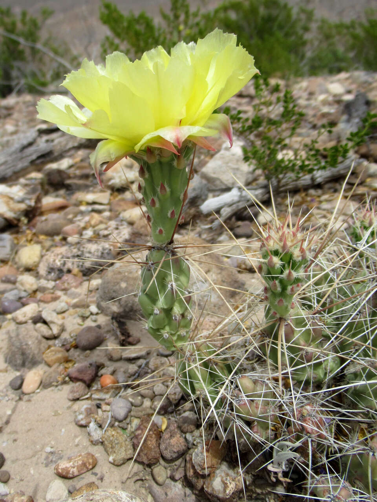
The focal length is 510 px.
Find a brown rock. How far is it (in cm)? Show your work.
Position in the image: (148, 441)
Endpoints: (145, 416), (148, 463)
Size in pixels = sqrt((148 - 145)**2 + (463 - 416)**2) = 47 px
Real size ~ 1.6 cm
Depth = focal length * real size / size in pixels = 510 * 1.6 / 47 = 17.4 cm
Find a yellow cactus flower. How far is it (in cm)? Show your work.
Position in the image: (152, 98)
Endpoints: (39, 118), (257, 70)
Size in pixels = sqrt((257 - 39)**2 + (118 - 70)**2) = 223 px
Real size ~ 5.6 cm
Depth = focal length * real size / size in pixels = 510 * 5.6 / 223 = 12.8 cm
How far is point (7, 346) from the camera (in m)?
0.220
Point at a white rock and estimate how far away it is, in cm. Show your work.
Position in the image: (93, 197)
Endpoints: (74, 197), (109, 197)
Size in pixels = 109 - 74 = 35 px
Real size ~ 2.3 cm
Depth = focal length * real size / size in pixels = 510 * 2.3 / 35 = 33.5 cm
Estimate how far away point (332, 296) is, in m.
0.172
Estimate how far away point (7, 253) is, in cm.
28.4
